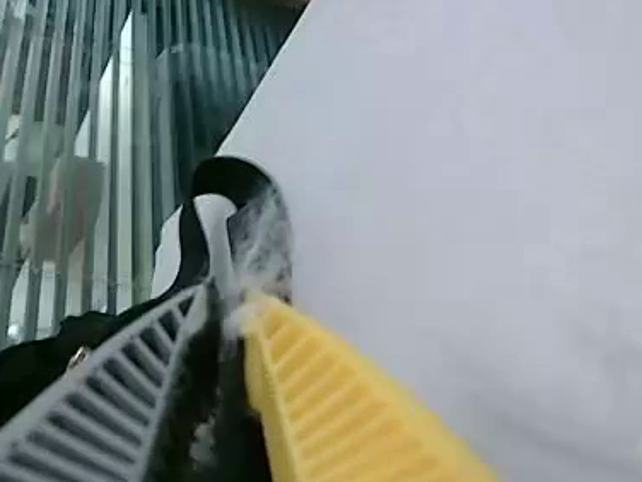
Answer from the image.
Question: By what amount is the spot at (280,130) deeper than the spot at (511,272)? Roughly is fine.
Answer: ~22 cm

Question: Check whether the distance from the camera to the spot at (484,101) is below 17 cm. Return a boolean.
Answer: false

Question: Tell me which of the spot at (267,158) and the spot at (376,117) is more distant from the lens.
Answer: the spot at (267,158)

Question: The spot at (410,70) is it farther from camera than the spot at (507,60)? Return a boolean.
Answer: true

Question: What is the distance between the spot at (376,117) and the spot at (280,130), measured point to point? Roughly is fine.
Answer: ~12 cm

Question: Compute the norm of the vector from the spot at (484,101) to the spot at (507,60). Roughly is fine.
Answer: ~2 cm

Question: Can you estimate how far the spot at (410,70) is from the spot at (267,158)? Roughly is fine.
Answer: ~17 cm

